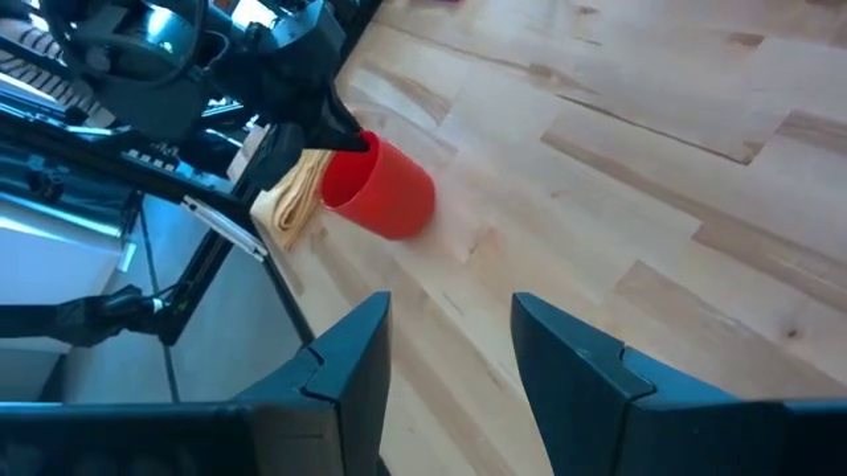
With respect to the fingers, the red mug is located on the left.
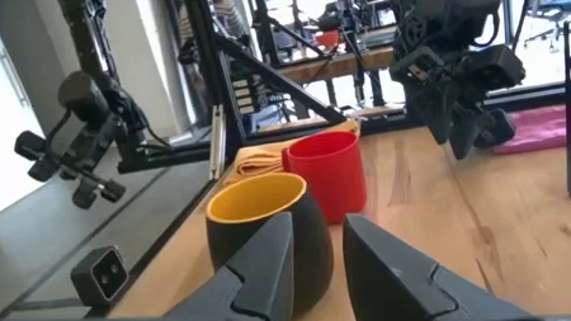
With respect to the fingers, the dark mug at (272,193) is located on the left.
